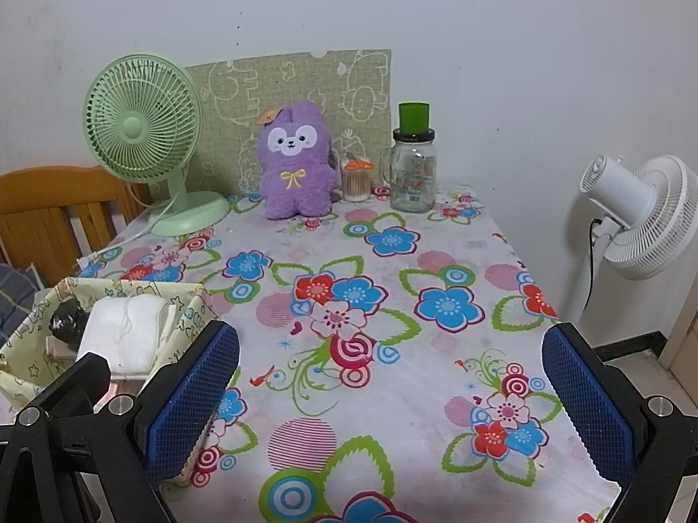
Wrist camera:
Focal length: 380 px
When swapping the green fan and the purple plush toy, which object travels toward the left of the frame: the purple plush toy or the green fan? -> the purple plush toy
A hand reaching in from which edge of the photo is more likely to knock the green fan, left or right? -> left
